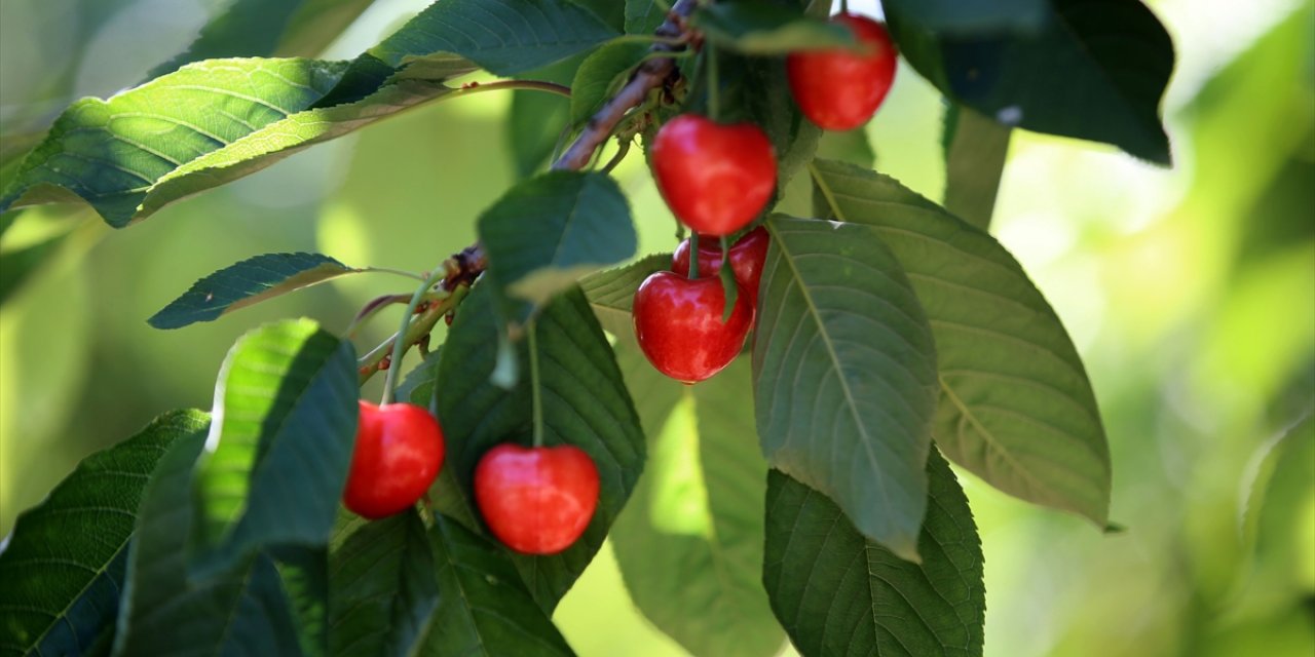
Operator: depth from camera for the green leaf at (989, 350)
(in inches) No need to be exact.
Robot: Looks like 15 inches.
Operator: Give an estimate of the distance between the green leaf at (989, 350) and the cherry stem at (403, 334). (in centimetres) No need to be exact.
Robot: I get 12 centimetres.
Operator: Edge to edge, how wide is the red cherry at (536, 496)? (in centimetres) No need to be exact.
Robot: 2 centimetres wide.
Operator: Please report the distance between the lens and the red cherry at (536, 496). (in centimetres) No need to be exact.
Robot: Somewhere near 32 centimetres.
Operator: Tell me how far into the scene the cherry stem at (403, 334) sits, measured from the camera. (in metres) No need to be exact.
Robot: I'd estimate 0.35 metres.
